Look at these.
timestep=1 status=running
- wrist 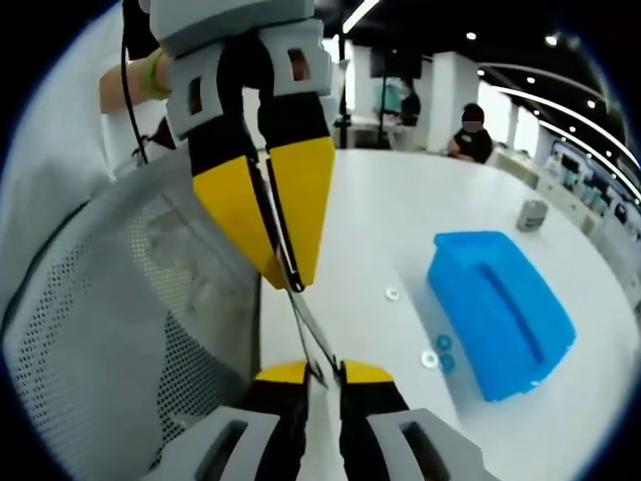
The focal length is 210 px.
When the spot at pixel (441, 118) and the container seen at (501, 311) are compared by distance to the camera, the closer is the container seen at (501, 311).
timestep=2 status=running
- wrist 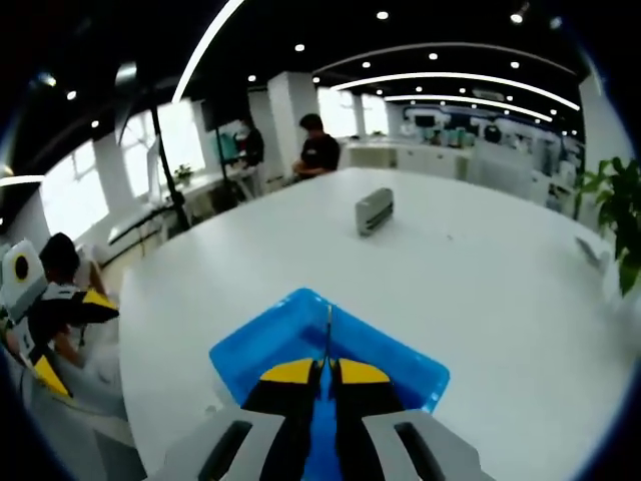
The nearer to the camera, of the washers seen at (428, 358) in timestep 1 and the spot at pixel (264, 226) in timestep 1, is the spot at pixel (264, 226) in timestep 1.
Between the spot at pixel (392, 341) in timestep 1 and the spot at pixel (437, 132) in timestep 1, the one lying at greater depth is the spot at pixel (437, 132) in timestep 1.
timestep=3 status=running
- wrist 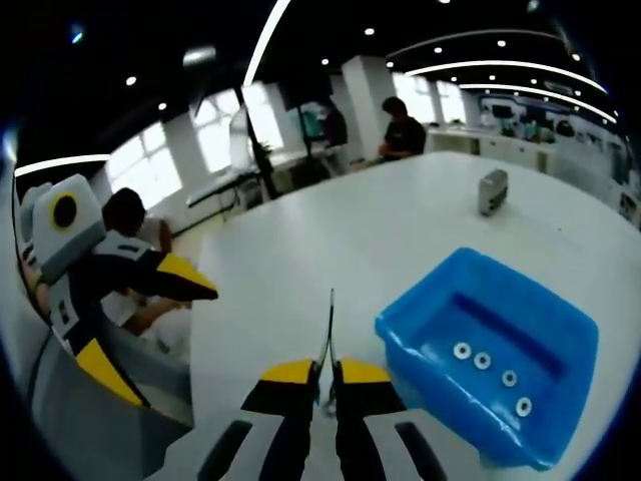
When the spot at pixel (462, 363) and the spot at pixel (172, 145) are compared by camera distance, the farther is the spot at pixel (172, 145).
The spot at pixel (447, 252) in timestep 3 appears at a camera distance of 9.9 inches.
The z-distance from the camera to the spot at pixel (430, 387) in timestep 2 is 4.9 inches.
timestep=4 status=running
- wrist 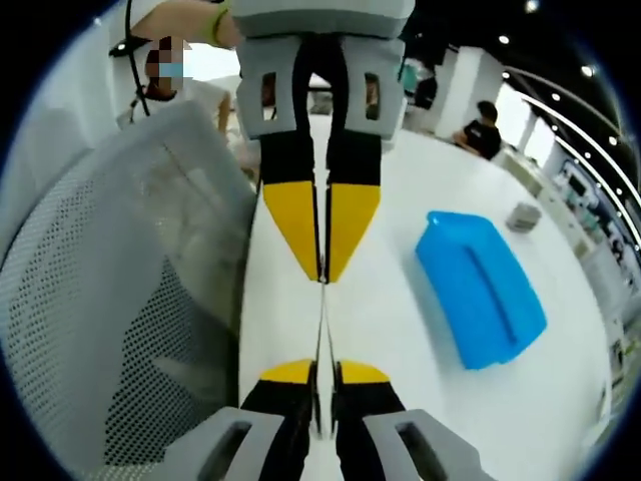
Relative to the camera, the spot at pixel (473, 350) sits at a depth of 5.6 inches.
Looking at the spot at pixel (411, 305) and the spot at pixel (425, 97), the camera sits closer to the spot at pixel (411, 305).
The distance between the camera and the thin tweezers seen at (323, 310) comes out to 6.9 inches.
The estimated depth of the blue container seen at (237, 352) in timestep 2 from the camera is 7.0 inches.
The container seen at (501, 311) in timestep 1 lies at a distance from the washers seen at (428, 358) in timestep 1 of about 4.6 inches.
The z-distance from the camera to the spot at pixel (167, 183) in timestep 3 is 118.3 inches.
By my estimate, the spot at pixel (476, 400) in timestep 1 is 4.3 inches from the camera.
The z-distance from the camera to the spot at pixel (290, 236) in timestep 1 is 2.7 inches.
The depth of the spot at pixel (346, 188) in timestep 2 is 28.6 inches.
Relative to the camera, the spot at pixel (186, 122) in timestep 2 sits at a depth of 108.9 inches.
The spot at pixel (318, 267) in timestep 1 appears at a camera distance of 9.2 inches.
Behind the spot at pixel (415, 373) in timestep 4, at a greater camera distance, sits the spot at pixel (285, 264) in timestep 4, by 2.2 inches.
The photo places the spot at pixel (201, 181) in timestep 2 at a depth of 81.0 inches.
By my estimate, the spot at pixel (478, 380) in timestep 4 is 5.5 inches from the camera.
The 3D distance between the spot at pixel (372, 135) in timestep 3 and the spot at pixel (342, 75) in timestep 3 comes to 69.4 inches.
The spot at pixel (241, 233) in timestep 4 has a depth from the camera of 9.7 inches.
